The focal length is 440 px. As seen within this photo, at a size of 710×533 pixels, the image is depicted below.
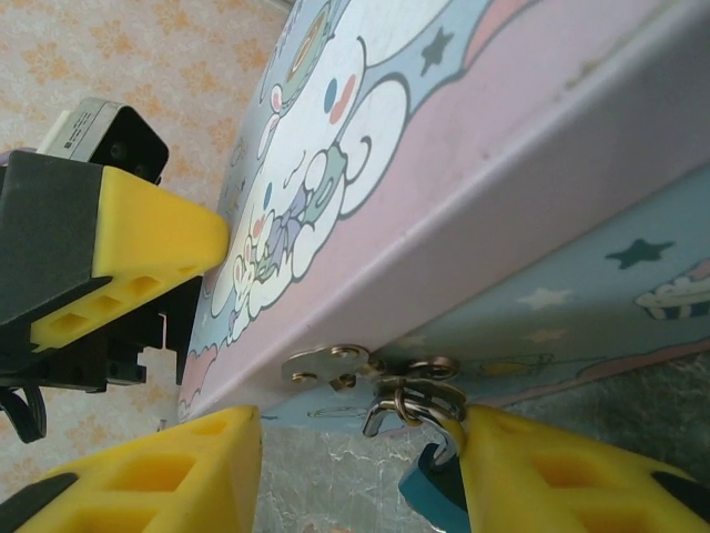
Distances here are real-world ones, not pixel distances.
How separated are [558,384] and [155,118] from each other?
27.74 inches

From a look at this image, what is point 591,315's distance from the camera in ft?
0.219

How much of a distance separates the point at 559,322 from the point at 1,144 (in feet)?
2.432

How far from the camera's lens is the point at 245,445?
0.271ft

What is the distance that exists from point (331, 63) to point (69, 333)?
112 millimetres

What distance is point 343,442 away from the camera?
189mm

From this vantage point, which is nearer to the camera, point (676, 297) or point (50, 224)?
point (676, 297)

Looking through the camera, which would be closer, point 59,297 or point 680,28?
point 680,28

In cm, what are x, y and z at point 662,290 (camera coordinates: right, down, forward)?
(4.3, 0.4, 6.0)

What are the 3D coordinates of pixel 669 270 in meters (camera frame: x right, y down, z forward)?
(0.040, 0.001, 0.056)

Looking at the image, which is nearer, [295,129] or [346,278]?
[346,278]

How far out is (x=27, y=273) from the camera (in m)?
0.116

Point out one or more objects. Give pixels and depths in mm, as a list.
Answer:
- teal padlock [427, 491]: 103 mm
- pale blue tin box [466, 167]: 44 mm

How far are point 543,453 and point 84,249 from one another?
120 millimetres

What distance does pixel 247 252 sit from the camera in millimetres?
109

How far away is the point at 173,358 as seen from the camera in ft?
2.247

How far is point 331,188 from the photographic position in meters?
0.071

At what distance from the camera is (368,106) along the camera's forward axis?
0.067m
